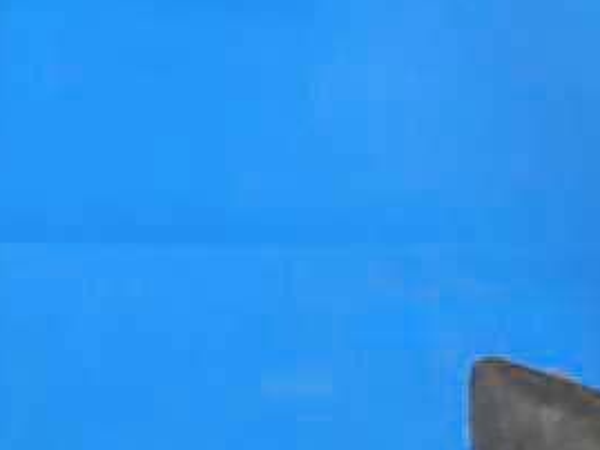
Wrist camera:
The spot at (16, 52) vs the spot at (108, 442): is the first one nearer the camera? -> No
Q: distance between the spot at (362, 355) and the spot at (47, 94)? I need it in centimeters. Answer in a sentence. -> The actual distance between the spot at (362, 355) and the spot at (47, 94) is close to 17.8 cm.
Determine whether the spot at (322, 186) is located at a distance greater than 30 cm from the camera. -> Yes
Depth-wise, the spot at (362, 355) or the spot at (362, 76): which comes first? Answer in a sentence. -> In the depth comparison of the spot at (362, 355) and the spot at (362, 76), the closer one is the spot at (362, 355).
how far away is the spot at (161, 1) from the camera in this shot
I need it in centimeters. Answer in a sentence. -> In camera coordinates, the spot at (161, 1) has a depth of 63.7 cm.
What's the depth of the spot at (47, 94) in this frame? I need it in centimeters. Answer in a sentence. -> Along the camera's viewing axis, the spot at (47, 94) is 59.9 cm out.
